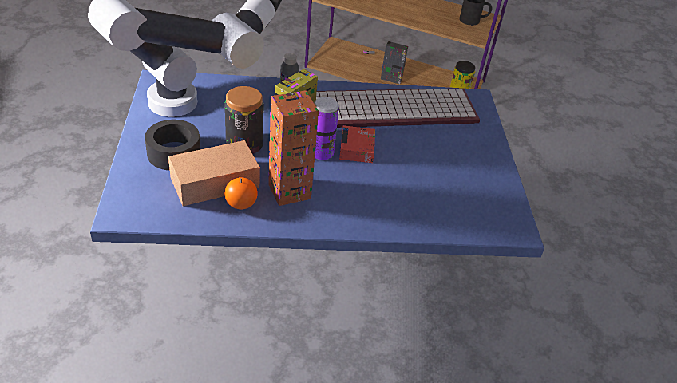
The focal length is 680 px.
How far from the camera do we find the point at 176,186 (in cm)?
133.7

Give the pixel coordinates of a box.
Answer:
(211,171)

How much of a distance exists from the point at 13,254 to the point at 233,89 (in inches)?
41.37

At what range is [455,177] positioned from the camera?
4.782ft

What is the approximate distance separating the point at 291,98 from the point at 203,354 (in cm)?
89.1

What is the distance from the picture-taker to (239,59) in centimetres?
139.5

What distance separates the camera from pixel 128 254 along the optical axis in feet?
6.74

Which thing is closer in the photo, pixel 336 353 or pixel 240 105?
pixel 240 105

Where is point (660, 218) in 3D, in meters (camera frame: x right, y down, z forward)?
(1.138, 0.094, 2.395)

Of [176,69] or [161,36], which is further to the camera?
[176,69]

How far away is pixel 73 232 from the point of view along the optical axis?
2.10 metres

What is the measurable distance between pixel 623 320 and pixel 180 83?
1466 mm

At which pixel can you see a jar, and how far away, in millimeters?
(244, 117), 1372 millimeters

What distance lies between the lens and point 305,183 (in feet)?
4.36

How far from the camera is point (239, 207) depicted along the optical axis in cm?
130.5

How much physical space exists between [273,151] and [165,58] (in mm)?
342

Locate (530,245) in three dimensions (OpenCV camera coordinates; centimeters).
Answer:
(37.6, 10.6, 132.8)

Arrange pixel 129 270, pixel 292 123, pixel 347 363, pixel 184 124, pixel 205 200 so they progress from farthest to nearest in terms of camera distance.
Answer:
pixel 129 270 → pixel 347 363 → pixel 184 124 → pixel 205 200 → pixel 292 123

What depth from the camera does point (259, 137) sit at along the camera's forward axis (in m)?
1.43
